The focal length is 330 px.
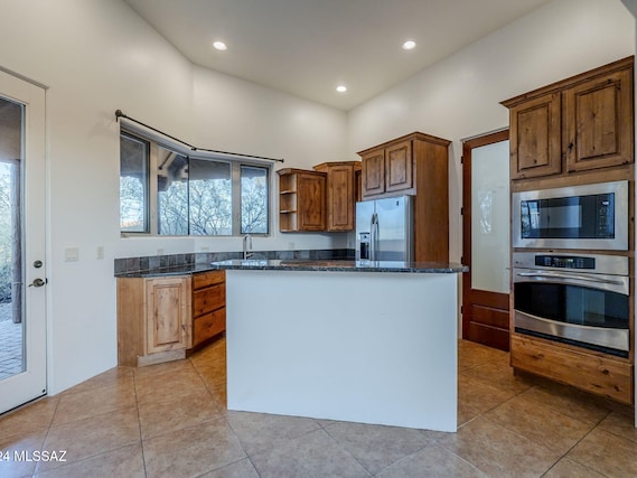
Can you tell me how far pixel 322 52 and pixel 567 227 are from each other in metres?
3.24

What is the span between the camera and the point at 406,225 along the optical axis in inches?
145

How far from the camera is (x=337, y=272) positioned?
2.14 m

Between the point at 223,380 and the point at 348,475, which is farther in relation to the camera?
the point at 223,380

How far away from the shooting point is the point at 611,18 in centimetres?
266

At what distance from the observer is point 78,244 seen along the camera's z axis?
2.80 m

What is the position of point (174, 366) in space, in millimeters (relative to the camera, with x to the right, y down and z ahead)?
(-1358, 1202, 3166)

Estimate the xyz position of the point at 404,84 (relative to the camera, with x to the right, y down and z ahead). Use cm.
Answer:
(121, -216, 461)

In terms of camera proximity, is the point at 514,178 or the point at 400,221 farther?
the point at 400,221

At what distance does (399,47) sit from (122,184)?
3.42 meters

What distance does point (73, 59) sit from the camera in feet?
9.02

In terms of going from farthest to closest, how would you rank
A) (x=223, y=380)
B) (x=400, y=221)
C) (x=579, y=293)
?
1. (x=400, y=221)
2. (x=223, y=380)
3. (x=579, y=293)

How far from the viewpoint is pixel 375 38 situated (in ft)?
12.1

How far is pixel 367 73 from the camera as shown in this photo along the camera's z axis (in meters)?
4.48

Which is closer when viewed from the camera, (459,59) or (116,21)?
(116,21)

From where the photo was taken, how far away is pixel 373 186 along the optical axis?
4.30 metres

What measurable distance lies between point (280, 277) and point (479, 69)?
3286 millimetres

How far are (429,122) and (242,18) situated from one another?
2.47 meters

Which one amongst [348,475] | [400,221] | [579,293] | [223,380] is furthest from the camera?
[400,221]

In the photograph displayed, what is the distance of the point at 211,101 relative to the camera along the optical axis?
4.45 metres

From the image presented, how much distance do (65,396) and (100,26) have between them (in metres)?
3.09

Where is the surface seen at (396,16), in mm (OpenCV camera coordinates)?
(788, -2233, 3308)

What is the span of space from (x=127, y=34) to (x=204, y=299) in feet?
8.95
